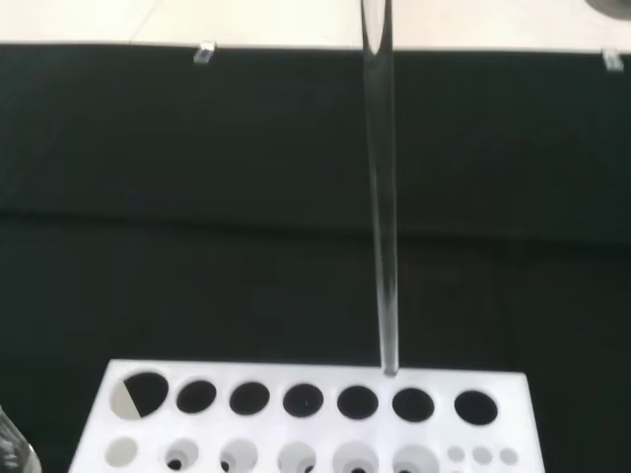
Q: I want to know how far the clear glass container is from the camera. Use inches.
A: Roughly 14.4 in from the viewpoint.
